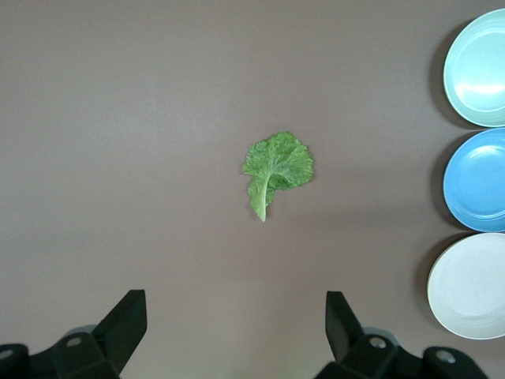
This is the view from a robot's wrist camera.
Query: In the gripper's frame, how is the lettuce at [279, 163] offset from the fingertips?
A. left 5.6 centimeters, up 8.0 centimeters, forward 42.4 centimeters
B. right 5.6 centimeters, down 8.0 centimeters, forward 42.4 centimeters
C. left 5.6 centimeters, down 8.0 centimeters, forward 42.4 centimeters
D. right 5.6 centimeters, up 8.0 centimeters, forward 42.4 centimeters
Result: D
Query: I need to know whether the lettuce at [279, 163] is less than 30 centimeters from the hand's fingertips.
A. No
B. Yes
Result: A
